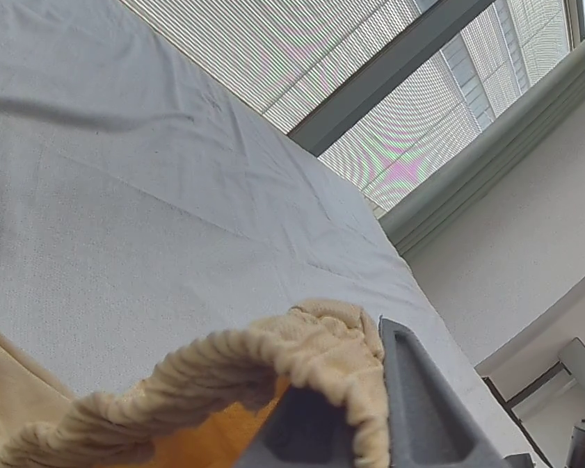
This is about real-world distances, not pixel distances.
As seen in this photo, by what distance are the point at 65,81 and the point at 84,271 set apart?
29.7 cm

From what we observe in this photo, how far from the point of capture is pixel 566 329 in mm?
2082

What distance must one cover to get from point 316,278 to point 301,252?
62 mm

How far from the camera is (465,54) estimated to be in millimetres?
1390

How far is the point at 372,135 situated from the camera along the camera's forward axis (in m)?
1.595

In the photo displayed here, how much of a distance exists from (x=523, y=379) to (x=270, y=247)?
244.2 cm

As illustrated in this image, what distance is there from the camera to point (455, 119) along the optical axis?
170.2 centimetres

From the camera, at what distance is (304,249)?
2.509 feet

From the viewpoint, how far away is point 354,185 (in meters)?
1.682

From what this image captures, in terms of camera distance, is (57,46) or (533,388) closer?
(57,46)

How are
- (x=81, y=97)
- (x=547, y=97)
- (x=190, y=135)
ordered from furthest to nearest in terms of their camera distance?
(x=547, y=97) > (x=190, y=135) > (x=81, y=97)

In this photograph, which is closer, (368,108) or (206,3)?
(206,3)

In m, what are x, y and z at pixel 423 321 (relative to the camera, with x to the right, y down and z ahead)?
(0.384, 0.277, 1.058)

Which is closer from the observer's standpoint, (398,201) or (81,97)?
(81,97)

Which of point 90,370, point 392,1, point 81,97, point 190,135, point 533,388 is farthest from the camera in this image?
point 533,388

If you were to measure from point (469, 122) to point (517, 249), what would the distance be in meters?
0.774

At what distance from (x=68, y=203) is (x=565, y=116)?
7.947 feet

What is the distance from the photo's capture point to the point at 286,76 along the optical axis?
1294 mm

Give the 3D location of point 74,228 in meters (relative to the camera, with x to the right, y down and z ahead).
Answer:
(-0.221, 0.004, 0.351)

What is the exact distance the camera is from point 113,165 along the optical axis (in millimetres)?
452

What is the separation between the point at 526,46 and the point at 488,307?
1459 millimetres

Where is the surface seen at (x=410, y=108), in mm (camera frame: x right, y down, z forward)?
(547, -577, 1543)

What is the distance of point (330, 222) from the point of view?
3.341 feet
